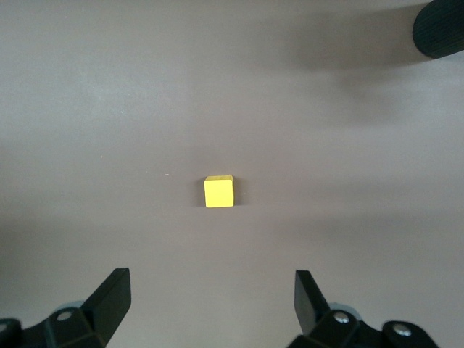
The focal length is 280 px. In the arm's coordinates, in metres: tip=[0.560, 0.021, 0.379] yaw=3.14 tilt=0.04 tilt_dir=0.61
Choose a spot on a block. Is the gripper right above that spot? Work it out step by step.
Block: pixel (219, 191)
Spot straight below the gripper: (232, 182)
Error right in the picture ≈ -0.023 m
Error up in the picture ≈ -0.015 m
Picture right, in the arm's axes = (cos(yaw), sin(yaw)) = (cos(3.14), sin(3.14)) = (-1.000, 0.002)
Picture up, in the arm's axes = (-sin(yaw), cos(yaw)) = (-0.002, -1.000)
Move = error right × picture right + error up × picture up = -0.023 × (-1.000, 0.002) + (-0.015) × (-0.002, -1.000) = (0.023, 0.015) m
Goal = tip + move = (0.560, 0.021) + (0.023, 0.015) = (0.583, 0.036) m
Length of the move = √(0.023² + 0.015²) = 0.027 m
Lined up (within 0.02 m)? 0.027 ≥ 0.02, so no
